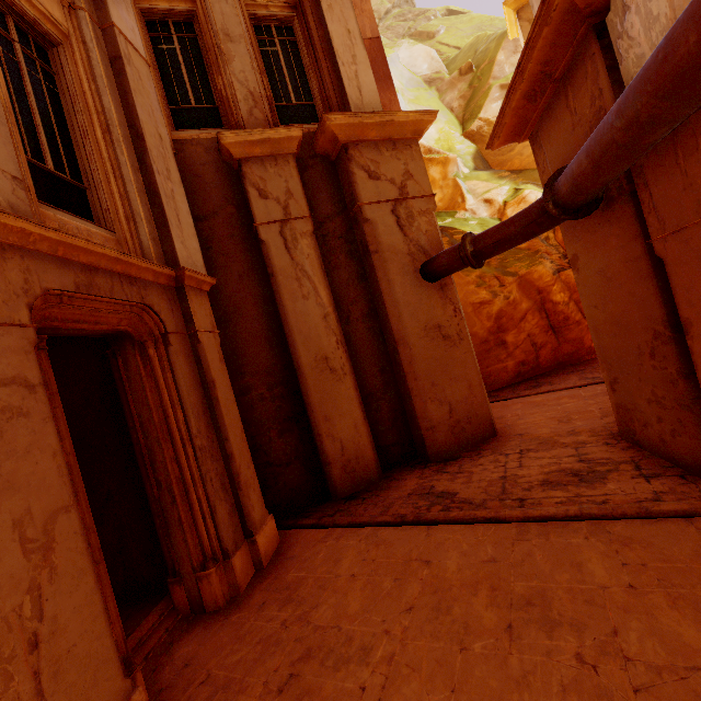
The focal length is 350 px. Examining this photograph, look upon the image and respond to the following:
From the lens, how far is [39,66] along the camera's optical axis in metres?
4.51

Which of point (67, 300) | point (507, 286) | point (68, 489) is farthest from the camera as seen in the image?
point (507, 286)

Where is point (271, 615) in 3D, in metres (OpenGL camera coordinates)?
(-0.95, -3.15, -4.18)

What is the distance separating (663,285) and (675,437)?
2113 millimetres

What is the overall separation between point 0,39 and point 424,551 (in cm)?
797

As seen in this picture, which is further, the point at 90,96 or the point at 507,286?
the point at 507,286

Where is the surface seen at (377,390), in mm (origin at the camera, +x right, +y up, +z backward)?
(605, -901, -7902)

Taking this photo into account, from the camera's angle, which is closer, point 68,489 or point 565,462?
point 68,489

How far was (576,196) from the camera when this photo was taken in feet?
14.2

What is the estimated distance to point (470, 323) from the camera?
43.2 ft

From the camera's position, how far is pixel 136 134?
5.27 meters

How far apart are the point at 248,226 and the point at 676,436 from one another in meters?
7.99

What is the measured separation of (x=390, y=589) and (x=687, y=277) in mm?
4562

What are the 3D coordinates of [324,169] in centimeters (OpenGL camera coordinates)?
(-59, 415, -803)

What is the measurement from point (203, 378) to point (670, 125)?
5819 mm

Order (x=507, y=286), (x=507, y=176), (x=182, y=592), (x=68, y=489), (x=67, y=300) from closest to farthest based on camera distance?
(x=68, y=489), (x=67, y=300), (x=182, y=592), (x=507, y=286), (x=507, y=176)

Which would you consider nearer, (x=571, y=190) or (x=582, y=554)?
(x=582, y=554)

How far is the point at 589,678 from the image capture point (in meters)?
2.54

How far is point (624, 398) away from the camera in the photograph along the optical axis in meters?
5.68

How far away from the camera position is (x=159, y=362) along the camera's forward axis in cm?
476

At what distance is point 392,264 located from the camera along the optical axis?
764cm

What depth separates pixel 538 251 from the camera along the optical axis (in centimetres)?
1438

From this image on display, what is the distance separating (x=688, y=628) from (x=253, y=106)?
9901mm
